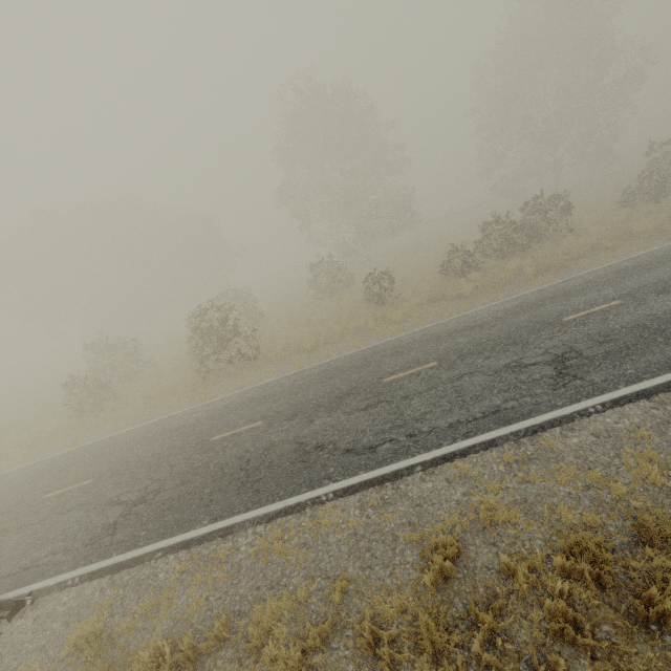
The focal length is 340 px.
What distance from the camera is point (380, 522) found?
621 centimetres

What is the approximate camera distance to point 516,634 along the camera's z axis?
412 cm

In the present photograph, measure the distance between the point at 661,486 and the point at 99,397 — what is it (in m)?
23.8

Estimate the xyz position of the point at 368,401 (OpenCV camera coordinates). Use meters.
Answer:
(0.96, 1.91, 9.77)

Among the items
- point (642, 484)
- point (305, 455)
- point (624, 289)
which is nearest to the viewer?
point (642, 484)

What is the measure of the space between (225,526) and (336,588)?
316 centimetres

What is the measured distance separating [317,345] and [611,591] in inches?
542

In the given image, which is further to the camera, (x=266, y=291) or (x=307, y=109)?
(x=266, y=291)

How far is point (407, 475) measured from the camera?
6969 millimetres

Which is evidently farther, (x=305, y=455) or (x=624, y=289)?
(x=624, y=289)

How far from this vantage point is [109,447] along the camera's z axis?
1308 centimetres

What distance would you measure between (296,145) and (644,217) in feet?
91.9

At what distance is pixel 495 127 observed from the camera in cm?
3234

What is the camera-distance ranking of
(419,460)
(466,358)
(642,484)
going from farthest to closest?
(466,358), (419,460), (642,484)

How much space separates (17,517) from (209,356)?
29.2 feet

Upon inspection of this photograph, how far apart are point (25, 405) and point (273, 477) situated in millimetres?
28890

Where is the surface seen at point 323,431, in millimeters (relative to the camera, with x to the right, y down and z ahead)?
(-328, 2607, 9117)

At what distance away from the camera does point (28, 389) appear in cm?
3231

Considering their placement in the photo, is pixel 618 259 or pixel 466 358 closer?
pixel 466 358

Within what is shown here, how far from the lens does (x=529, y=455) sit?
6473mm

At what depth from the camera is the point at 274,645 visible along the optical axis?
4.80m

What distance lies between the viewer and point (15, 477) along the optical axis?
13422 mm

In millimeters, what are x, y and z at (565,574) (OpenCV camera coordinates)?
(3060, 3171, 4461)
